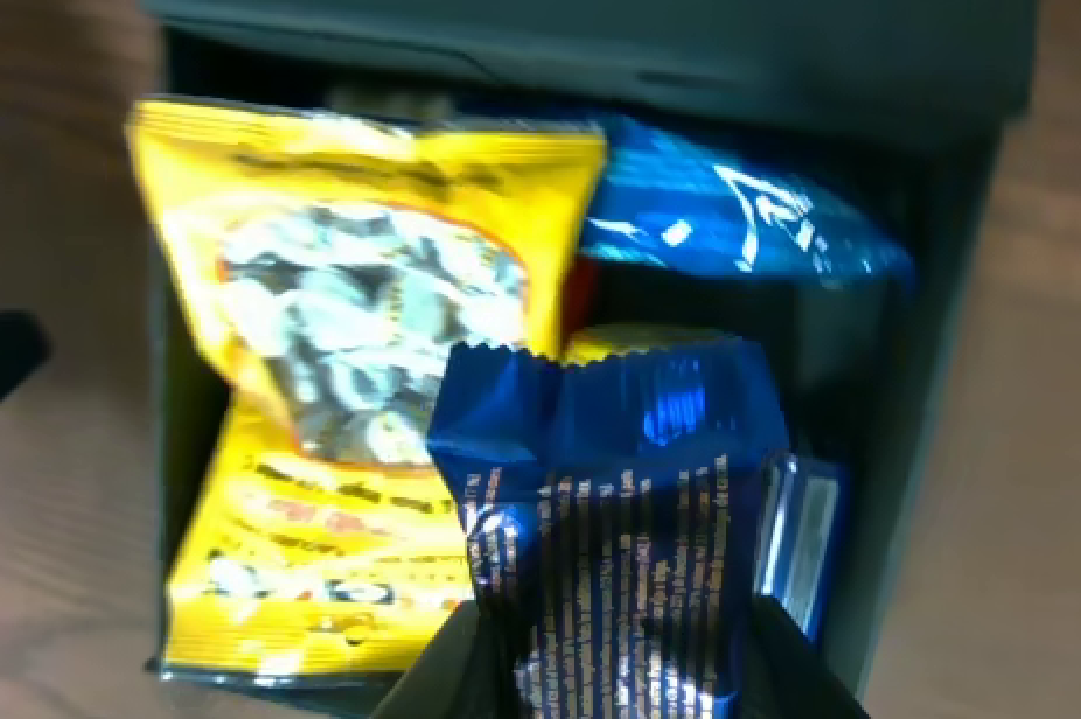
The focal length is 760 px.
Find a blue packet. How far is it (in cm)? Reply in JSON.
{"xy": [598, 456], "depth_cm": 7.8}
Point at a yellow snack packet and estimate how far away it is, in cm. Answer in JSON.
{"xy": [370, 239], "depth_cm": 19.1}
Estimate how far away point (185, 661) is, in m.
0.215
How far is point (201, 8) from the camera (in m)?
0.170
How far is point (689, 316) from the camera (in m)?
0.250
